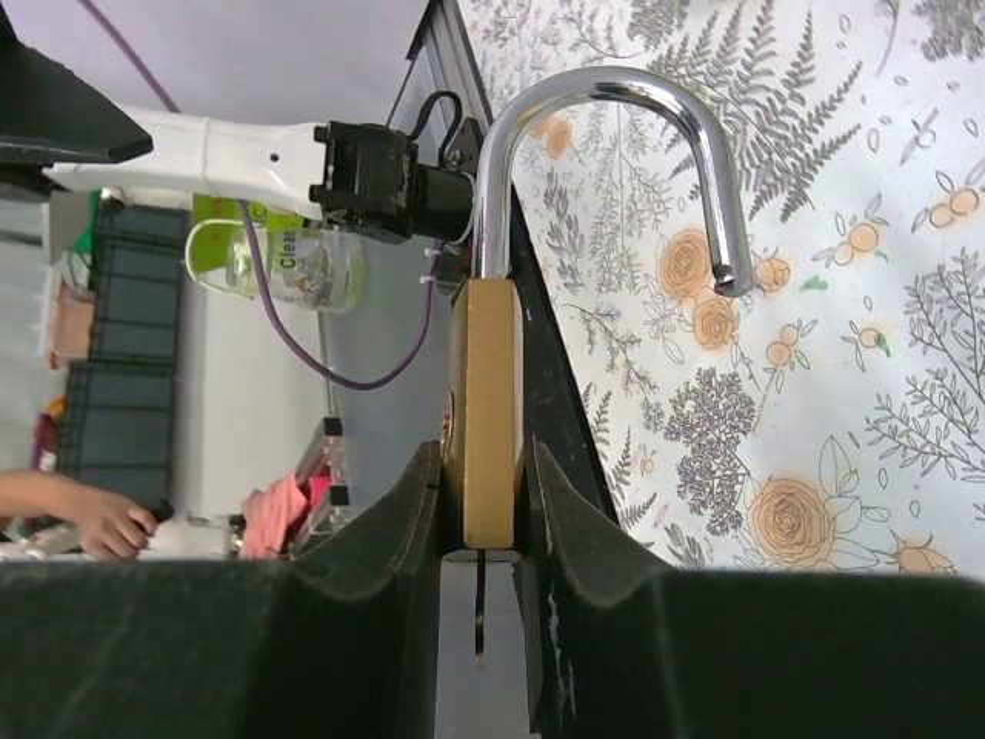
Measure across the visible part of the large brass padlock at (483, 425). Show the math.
Real span: about 5.0 cm
Opposite edges: (483, 279), (483, 550)
Apparent span = 550 - 279 = 271 px
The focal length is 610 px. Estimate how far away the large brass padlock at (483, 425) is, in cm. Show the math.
Distance from the camera = focal length * real span / apparent span = 610 * 5.0 / 271 = 11.3 cm
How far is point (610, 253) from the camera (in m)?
0.40
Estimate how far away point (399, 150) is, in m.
0.48
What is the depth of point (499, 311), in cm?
11.3
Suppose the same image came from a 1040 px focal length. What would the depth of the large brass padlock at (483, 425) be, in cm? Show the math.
Distance from the camera = focal length * real span / apparent span = 1040 * 5.0 / 271 = 19.2 cm
